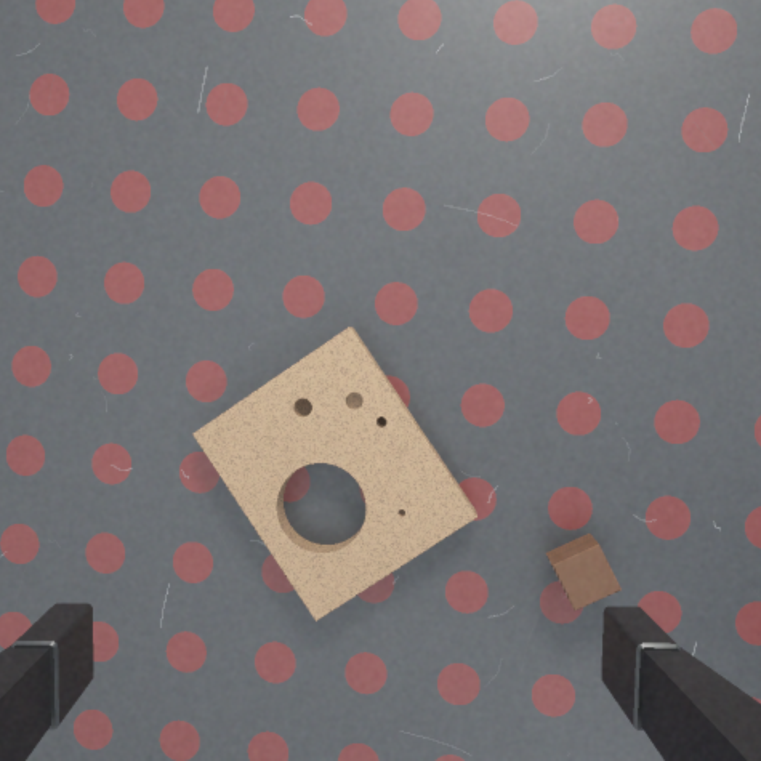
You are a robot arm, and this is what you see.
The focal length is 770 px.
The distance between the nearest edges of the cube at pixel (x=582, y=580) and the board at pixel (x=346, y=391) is 0.049 m.
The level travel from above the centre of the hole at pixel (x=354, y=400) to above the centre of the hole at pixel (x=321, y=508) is 0.068 m.
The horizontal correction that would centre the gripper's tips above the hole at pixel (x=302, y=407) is 0.070 m.
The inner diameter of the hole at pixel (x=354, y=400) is 0.011 m.
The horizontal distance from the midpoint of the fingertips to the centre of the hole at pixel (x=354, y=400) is 0.045 m.
